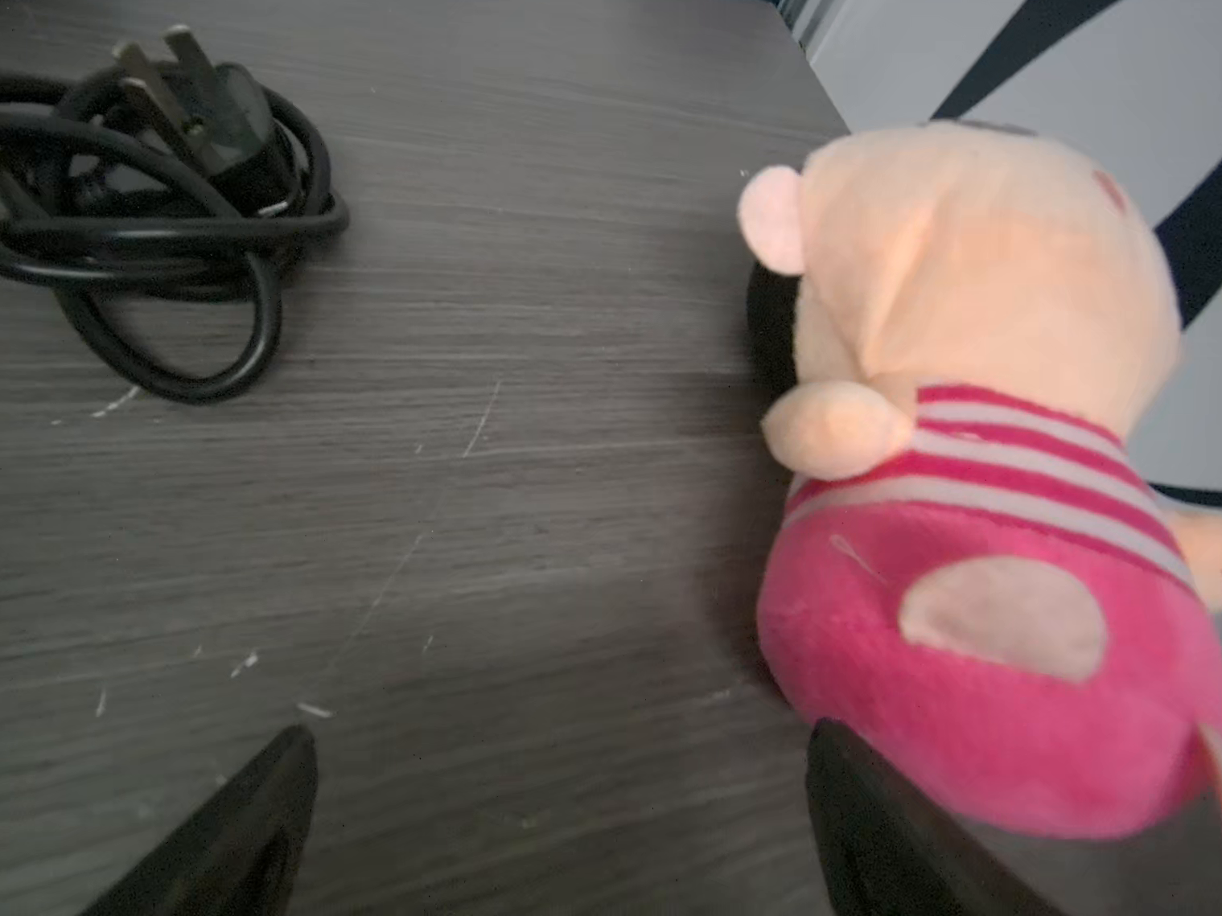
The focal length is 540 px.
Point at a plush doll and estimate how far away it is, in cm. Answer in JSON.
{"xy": [997, 453], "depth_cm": 11.4}
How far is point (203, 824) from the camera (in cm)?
6.9
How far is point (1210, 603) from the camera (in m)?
0.115
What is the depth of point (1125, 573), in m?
0.098
